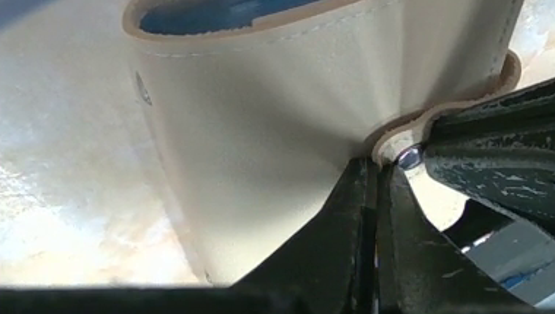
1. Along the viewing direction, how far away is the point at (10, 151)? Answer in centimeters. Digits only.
12.3
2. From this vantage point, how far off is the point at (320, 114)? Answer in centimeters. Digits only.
12.1
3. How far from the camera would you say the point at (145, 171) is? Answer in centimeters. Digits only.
14.2
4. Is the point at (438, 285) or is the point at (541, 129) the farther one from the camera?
point at (541, 129)
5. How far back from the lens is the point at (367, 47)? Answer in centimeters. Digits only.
11.2
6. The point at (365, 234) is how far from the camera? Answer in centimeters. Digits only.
10.0
